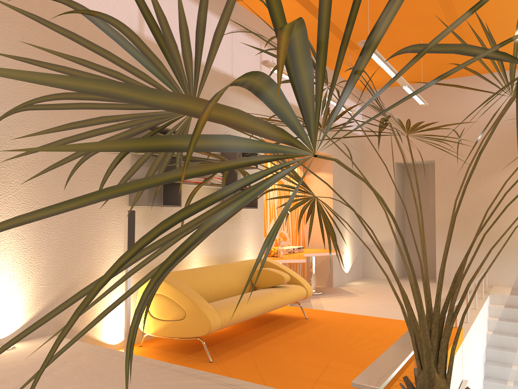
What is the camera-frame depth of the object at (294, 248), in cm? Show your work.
Opposite edges: (283, 247), (302, 248)
Real span across the view ≈ 34.7 cm
Span in the image = √((302 - 283)² + (248 - 247)²) = 19 px
Focal length ≈ 450 px
Depth = focal length × real span / span in the image = 450 × 34.7 / 19 = 821.8 cm
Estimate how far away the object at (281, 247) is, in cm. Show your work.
Opposite edges: (280, 237), (280, 258)
Real span across the view ≈ 31.6 cm
Span in the image = 258 - 237 = 21 px
Depth = focal length × real span / span in the image = 450 × 31.6 / 21 = 677.1 cm
